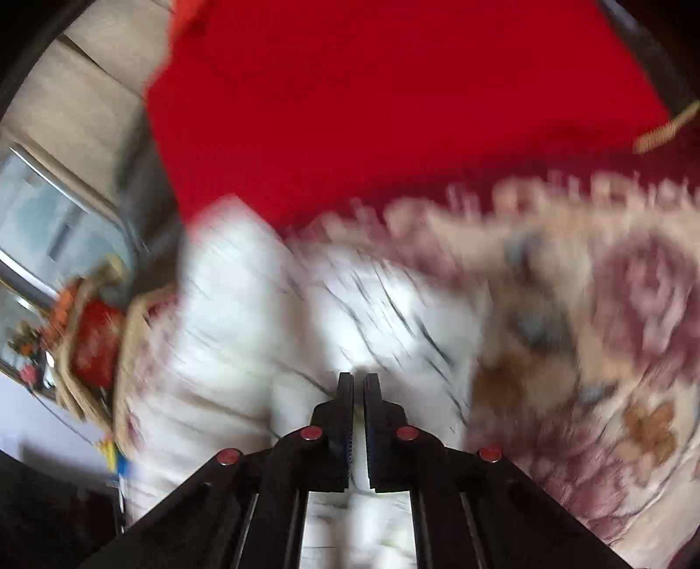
> How far away from the viewer does point (292, 136) sit?
1) 14.1 cm
2) 52.4 cm
3) 33.8 cm
4) 21.8 cm
3
> Estimate how far from the lens point (295, 155) is.
1) 65.6 cm
2) 10.2 cm
3) 35.3 cm
4) 19.0 cm
3
> What's the camera's distance to point (262, 143)?
1) 35.9 cm
2) 5.5 cm
3) 19.2 cm
4) 10.2 cm
1
> Find the distance between point (406, 286) and the camera.
1) 9.0 cm
2) 19.3 cm
2
> Estimate the true distance between point (262, 143) and point (163, 198).
1) 48.9 cm
2) 87.4 cm
1
> How far off is point (163, 198) from whoever took this picture?
1) 101.7 cm
2) 35.6 cm
3) 60.2 cm
3
> is point (379, 222) closer than 37 cm to the camera
1) Yes
2) No
1
> the depth at point (355, 84)?
1) 26.3 cm
2) 13.3 cm
1
